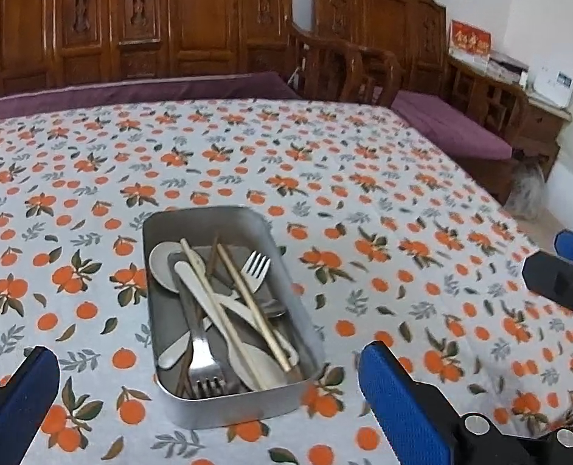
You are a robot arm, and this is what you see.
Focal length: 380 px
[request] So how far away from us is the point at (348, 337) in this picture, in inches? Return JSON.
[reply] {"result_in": 13.6}
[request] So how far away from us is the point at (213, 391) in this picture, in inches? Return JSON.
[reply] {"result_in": 10.5}
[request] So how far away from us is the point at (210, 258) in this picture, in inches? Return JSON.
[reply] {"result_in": 15.1}
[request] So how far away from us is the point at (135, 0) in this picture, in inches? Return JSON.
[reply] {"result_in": 43.9}
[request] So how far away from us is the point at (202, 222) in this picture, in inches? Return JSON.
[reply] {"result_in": 15.1}
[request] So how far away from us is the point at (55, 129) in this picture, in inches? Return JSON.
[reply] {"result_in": 23.7}
